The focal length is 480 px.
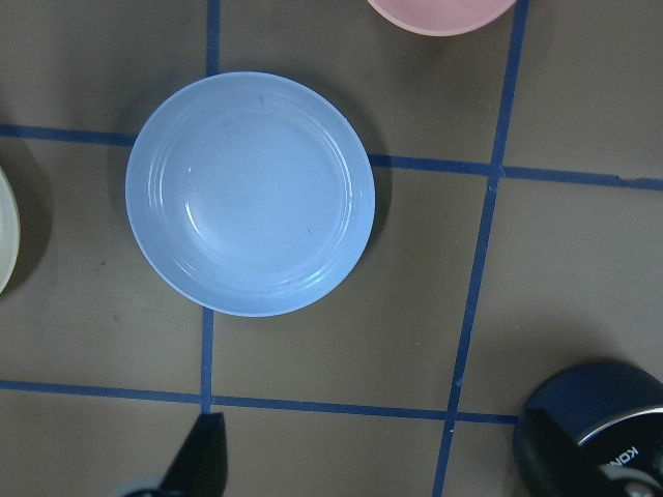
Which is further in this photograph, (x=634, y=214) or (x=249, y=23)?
(x=634, y=214)

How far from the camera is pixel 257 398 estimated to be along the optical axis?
1.535 ft

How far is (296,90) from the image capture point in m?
0.376

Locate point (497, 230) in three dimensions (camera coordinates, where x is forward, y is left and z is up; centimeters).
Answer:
(42.6, -14.2, 1.3)

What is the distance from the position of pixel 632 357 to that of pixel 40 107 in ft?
1.899

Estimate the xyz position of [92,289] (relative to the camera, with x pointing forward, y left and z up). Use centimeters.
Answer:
(43.7, 22.4, -4.0)

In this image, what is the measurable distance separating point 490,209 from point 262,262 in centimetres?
20.7

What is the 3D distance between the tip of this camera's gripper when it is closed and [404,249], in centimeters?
28.1

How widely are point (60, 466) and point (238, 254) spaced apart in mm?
299

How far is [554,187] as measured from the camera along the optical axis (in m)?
0.417

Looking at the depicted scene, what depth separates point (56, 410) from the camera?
1.538 feet

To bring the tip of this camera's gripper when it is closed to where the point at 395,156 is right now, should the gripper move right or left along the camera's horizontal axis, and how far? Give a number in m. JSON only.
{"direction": "right", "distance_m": 0.038}

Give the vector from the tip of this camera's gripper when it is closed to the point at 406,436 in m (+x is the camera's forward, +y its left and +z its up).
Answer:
(0.321, -0.058, -0.132)

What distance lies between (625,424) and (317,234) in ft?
0.979

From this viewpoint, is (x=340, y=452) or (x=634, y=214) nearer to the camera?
(x=634, y=214)

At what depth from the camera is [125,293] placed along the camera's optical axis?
43.8 centimetres

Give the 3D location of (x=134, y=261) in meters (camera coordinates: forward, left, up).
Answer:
(0.431, 0.183, -0.015)

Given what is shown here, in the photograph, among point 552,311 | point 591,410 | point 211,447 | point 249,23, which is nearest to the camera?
point 211,447

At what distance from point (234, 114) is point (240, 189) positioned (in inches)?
2.47

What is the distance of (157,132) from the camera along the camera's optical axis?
1.250ft

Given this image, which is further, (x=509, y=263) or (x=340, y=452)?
(x=340, y=452)

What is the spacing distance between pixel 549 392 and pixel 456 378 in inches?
3.41

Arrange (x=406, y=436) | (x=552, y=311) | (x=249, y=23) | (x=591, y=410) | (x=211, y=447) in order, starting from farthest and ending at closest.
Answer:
(x=406, y=436) > (x=552, y=311) > (x=591, y=410) > (x=249, y=23) > (x=211, y=447)

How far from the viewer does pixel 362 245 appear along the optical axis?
408 mm

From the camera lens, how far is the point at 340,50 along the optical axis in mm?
386

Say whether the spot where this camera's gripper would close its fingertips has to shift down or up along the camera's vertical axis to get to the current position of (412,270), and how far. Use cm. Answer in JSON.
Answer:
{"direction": "up", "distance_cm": 3.7}

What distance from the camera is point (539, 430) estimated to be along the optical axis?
0.441 feet
